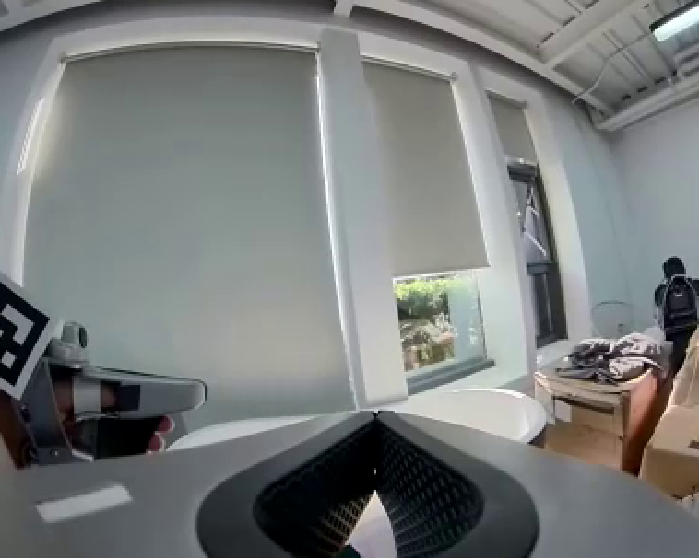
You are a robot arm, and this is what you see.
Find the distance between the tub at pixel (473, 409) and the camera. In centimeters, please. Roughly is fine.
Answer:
About 112 cm from the camera.
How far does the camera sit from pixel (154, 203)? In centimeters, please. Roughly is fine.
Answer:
That's 114 cm.
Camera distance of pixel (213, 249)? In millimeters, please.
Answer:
Close to 1202 mm.
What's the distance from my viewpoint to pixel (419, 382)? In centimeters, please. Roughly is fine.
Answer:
About 151 cm.
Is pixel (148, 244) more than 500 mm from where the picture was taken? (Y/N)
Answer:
Y.
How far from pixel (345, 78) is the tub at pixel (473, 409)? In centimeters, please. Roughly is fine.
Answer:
Close to 180 cm.
